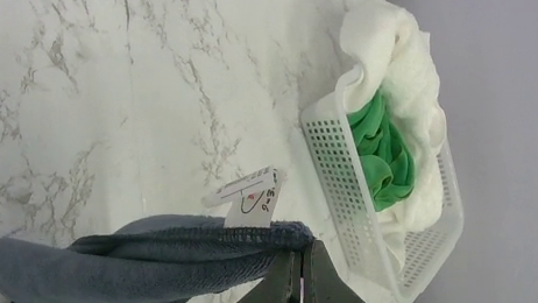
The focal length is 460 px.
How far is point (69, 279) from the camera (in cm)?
20.9
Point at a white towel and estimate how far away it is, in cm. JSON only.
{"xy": [382, 36], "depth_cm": 58.8}
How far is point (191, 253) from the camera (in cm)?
17.1
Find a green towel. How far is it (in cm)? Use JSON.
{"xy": [387, 161], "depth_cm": 66.1}
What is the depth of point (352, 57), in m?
0.594
